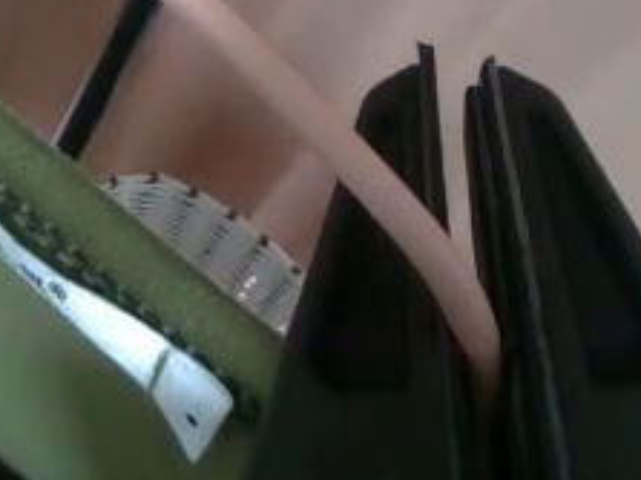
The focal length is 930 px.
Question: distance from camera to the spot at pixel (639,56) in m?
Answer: 0.839 m

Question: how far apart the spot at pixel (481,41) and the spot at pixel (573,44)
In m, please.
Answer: 0.086 m

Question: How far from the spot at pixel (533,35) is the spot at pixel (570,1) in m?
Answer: 0.054 m

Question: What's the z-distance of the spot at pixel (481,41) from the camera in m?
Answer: 0.853 m

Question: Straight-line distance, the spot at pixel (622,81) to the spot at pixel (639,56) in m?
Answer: 0.039 m

